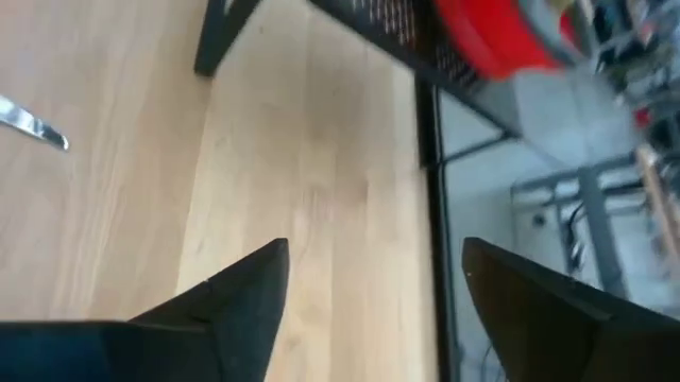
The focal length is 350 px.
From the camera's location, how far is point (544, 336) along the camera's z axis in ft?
0.227

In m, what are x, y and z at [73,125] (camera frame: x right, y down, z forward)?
(-0.179, -0.045, 0.226)

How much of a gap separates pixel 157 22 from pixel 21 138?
5.42 inches

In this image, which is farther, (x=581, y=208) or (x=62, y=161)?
(x=581, y=208)

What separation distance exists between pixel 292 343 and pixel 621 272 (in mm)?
2430

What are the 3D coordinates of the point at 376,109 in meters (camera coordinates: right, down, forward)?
(0.045, -0.107, 0.443)

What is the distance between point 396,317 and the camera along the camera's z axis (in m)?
0.376

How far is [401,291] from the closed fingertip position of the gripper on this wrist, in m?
0.301

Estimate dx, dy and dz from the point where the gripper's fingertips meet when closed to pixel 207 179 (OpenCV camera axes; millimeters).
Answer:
(-119, -29, 167)

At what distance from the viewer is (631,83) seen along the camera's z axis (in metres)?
4.266

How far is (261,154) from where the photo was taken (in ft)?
1.034

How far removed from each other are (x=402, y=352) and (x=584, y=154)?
16.108 feet

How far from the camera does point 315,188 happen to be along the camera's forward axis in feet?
1.132

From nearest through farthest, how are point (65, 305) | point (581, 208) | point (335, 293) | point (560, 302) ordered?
point (560, 302) → point (65, 305) → point (335, 293) → point (581, 208)

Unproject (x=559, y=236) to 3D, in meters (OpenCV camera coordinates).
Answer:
(1.697, 0.339, 2.652)

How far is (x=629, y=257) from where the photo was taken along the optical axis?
2.301 m

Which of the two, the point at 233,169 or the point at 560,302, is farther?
the point at 233,169

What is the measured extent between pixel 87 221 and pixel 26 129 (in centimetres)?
6.6

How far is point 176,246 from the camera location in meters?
0.249

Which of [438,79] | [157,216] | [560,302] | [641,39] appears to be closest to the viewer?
[560,302]

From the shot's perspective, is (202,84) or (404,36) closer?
(404,36)

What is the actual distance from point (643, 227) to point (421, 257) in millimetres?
2834

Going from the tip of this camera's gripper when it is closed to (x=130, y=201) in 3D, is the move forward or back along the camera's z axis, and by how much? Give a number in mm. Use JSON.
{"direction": "forward", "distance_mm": 128}

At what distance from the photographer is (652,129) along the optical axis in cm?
374.0

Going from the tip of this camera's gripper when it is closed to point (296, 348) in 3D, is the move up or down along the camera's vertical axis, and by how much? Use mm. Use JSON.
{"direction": "down", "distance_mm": 115}

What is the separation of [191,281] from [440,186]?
1.078 feet

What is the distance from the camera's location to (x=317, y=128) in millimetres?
367
